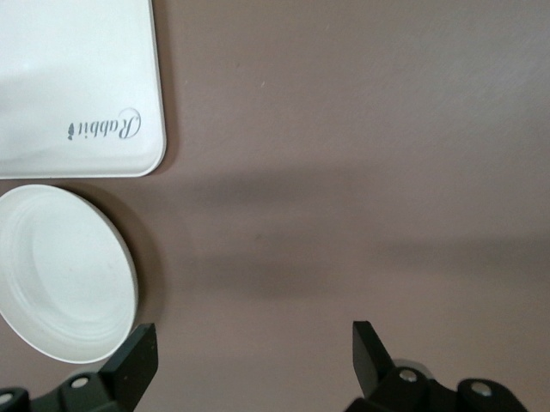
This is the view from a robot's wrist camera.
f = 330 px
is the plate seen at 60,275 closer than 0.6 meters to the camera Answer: yes
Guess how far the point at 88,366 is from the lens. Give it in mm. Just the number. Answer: 387
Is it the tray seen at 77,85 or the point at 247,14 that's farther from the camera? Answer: tray seen at 77,85
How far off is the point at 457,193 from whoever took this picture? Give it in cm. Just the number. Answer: 24.6
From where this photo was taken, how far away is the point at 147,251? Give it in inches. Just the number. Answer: 13.1
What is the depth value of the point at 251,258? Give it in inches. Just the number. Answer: 11.9
